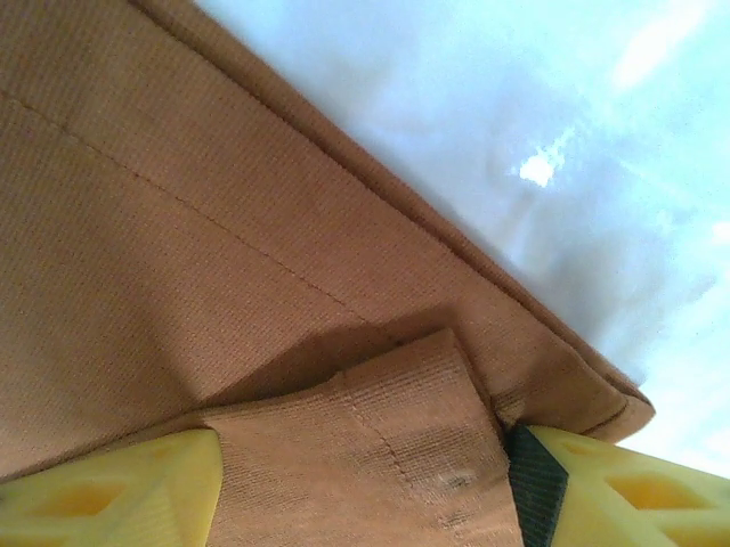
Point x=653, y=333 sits 8.7 cm from the camera.
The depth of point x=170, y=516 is 7.1 cm.
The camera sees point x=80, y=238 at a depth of 6.8 cm.
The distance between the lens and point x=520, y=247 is 7.5 cm.
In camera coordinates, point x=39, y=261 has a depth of 7.0 cm.
